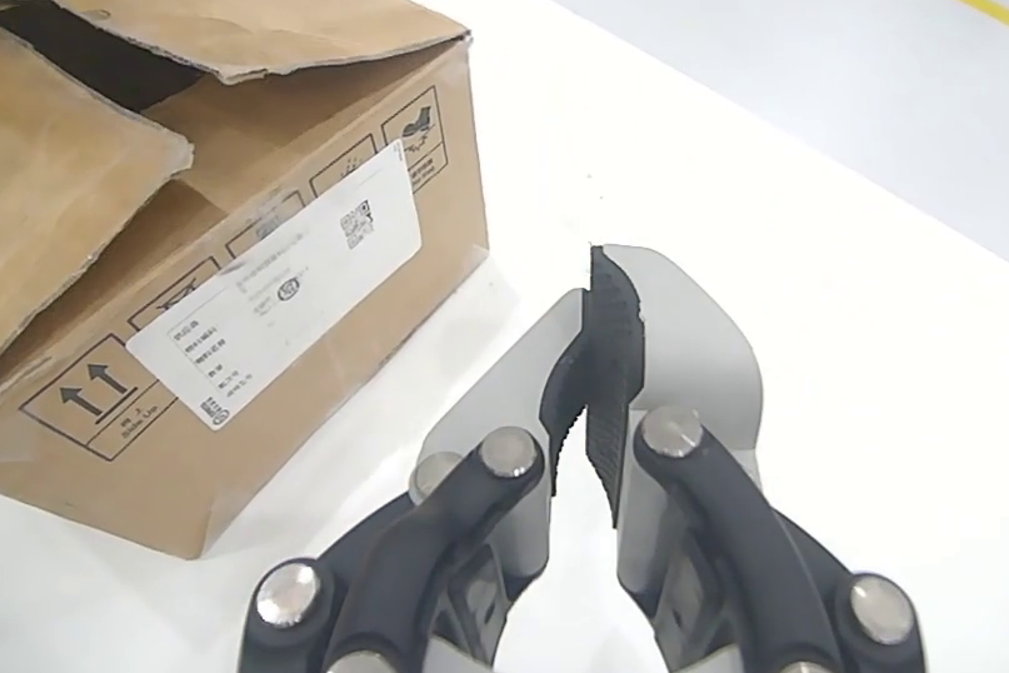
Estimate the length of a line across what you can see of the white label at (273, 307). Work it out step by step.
Actual size ≈ 12.6 cm
Edges: (168, 388), (413, 201)
Size in the image = √((413 − 168)² + (388 − 201)²) = 308 px
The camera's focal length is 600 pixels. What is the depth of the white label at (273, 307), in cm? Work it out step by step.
Depth = focal length × actual size ÷ size in the image = 600 × 12.6 ÷ 308 = 24.5 cm
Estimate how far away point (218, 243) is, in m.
0.208
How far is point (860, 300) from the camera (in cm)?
39.7
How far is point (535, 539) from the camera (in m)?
0.088
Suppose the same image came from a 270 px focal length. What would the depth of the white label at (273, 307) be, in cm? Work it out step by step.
Depth = focal length × actual size ÷ size in the image = 270 × 12.6 ÷ 308 = 11.0 cm
